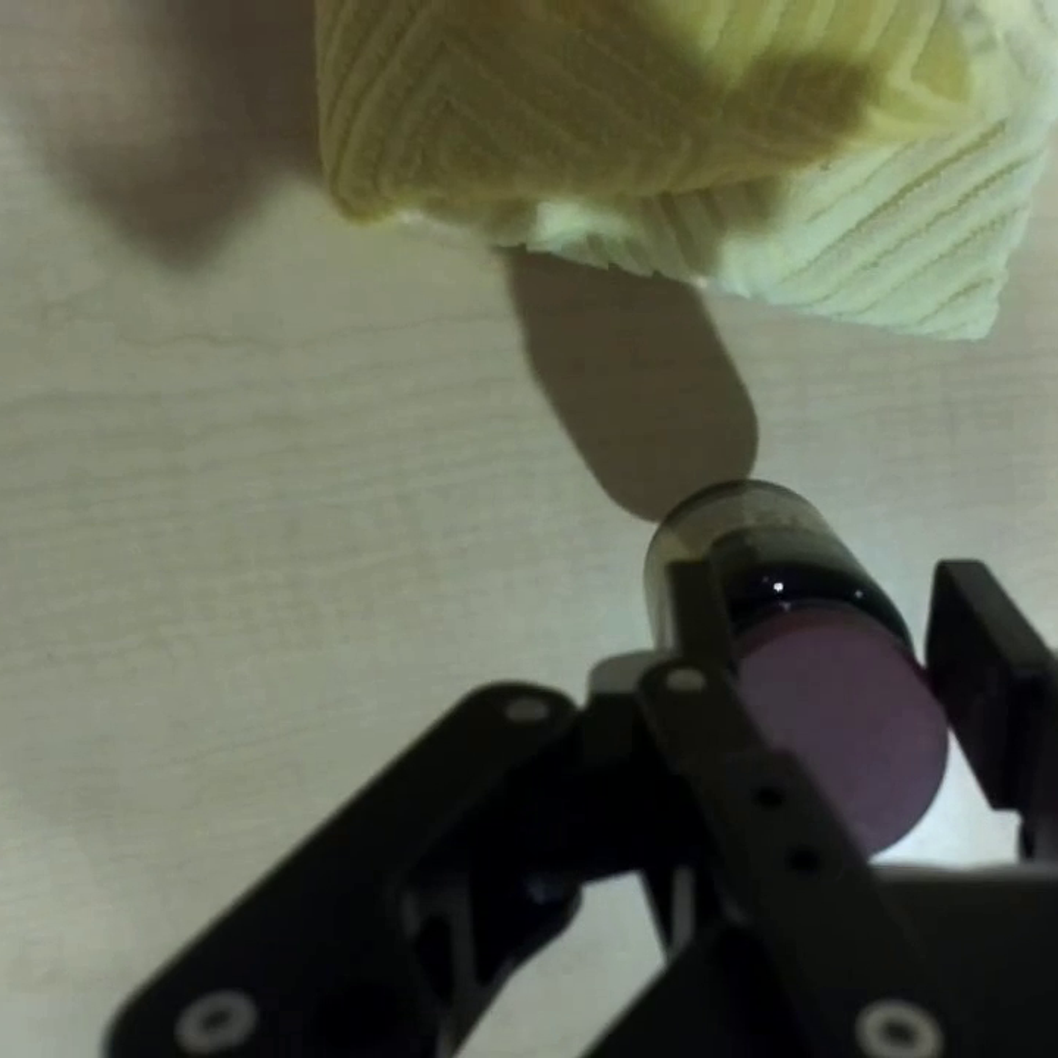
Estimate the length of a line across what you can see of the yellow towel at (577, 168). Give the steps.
True size ≈ 17.2 cm
Endpoints: (324, 168), (1039, 168)
Size in pixels = 1039 - 324 = 715 px
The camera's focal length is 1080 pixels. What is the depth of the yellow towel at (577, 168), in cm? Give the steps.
Distance from the camera = focal length * true size / size in pixels = 1080 * 17.2 / 715 = 26.0 cm
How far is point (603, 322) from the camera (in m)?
0.293
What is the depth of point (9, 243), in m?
0.282
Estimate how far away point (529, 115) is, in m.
0.235
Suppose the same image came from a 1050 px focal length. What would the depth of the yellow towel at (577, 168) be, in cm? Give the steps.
Distance from the camera = focal length * true size / size in pixels = 1050 * 17.2 / 715 = 25.3 cm
